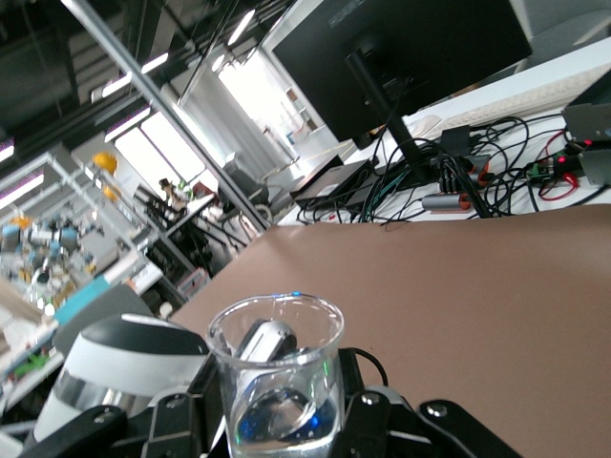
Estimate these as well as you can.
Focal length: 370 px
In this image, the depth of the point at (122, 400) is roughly 19.6 centimetres.
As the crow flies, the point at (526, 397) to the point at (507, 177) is 43.5 centimetres.
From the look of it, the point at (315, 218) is 109.2 centimetres from the camera.
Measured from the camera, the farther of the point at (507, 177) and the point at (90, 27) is the point at (90, 27).
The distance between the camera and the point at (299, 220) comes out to 112.1 centimetres.
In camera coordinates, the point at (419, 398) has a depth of 39.6 centimetres.
